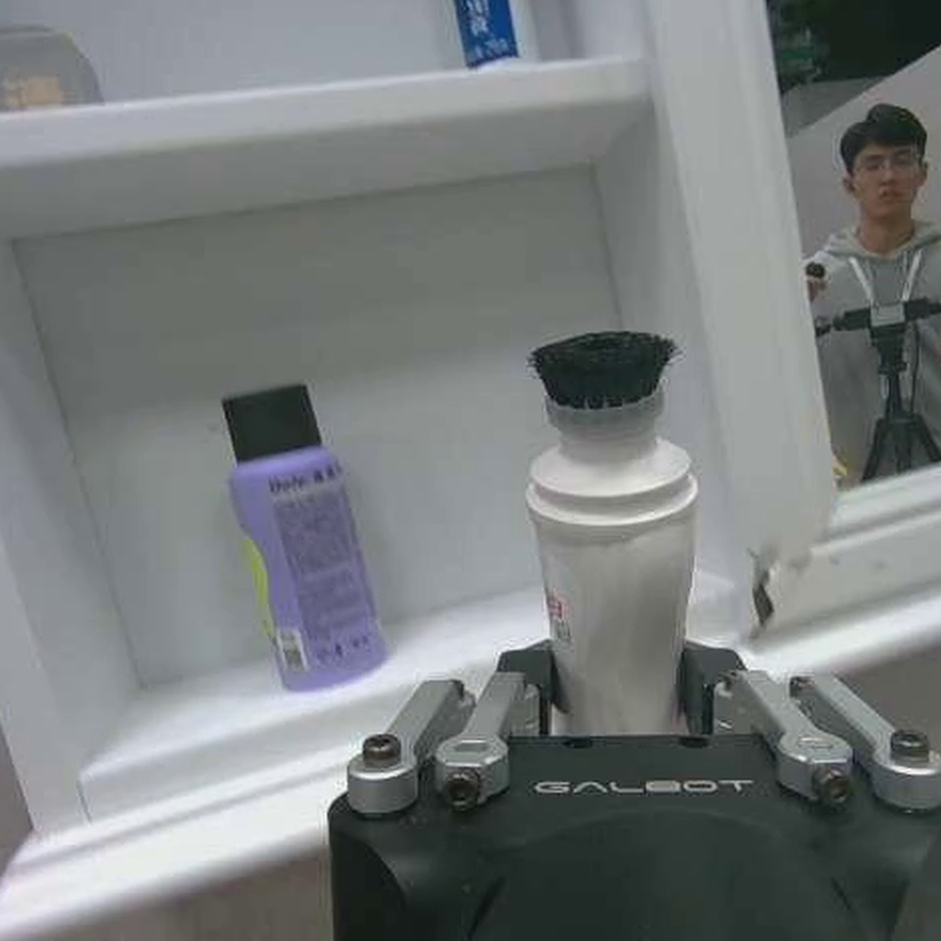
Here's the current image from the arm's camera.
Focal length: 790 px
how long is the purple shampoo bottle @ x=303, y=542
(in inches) 4.7 in end to end.
